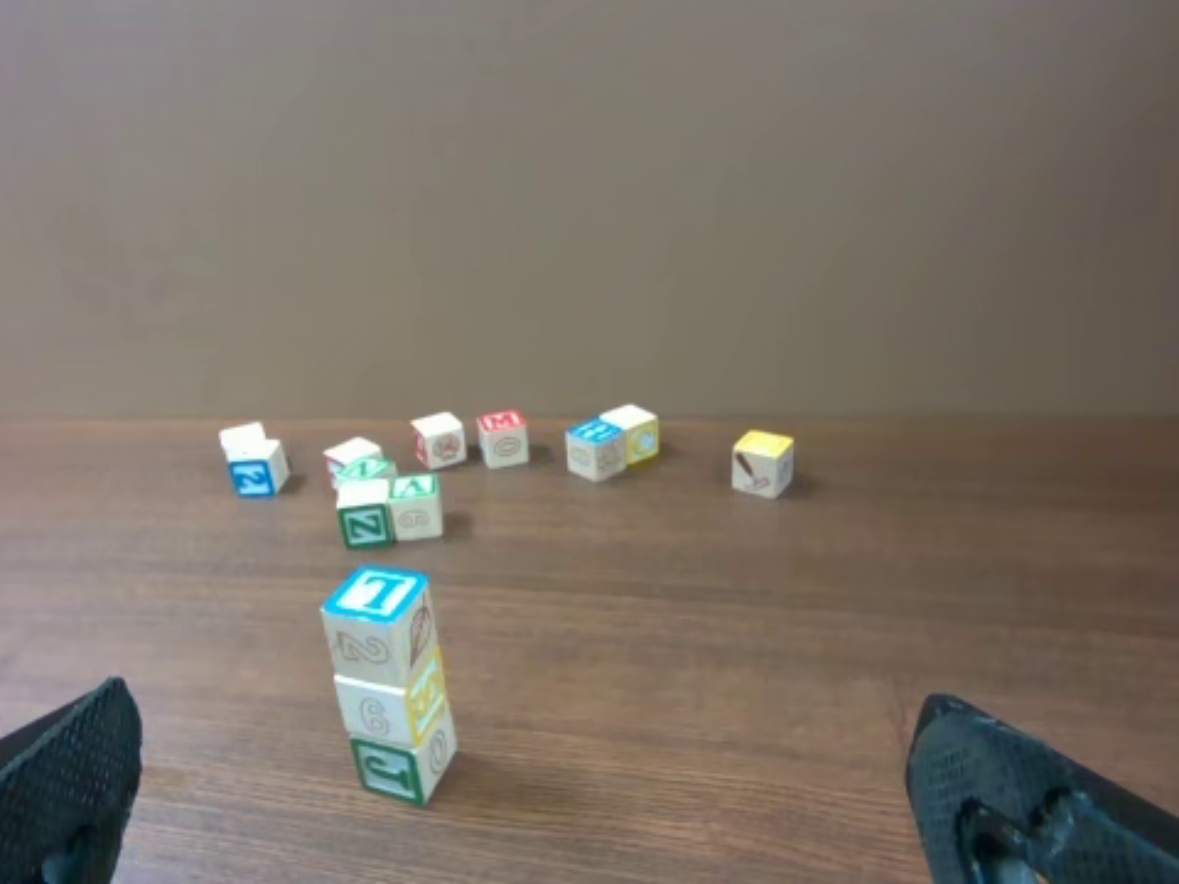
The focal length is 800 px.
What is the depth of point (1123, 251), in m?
0.528
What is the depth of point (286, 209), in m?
0.620
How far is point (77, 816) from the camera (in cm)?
8.2
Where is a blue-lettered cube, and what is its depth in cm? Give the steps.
Location: (377, 612)
Edge pixels: (379, 568), (379, 683)
Size in the image = 683 - 568 = 115 px
True size ≈ 4.2 cm
Depth = focal length × true size / size in the image = 800 × 4.2 / 115 = 29.2 cm
